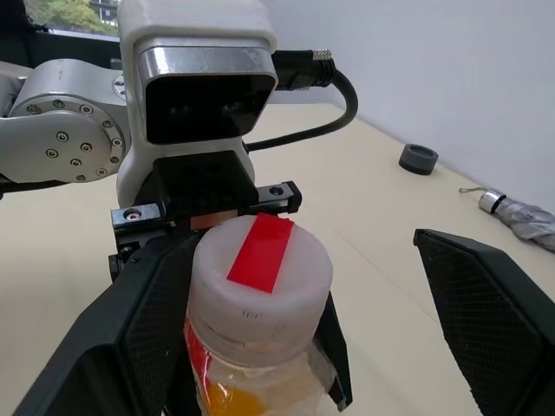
What depth does the camera see the spot at (198,59) at, in inches? No need to be exact.
4 in
Depth to the spot at (209,285), please. Report lengths in inches. No need to be exact.
4 in
I'd like the distance from the camera to the spot at (147,58). Report lengths in inches. No need to be exact.
4 in
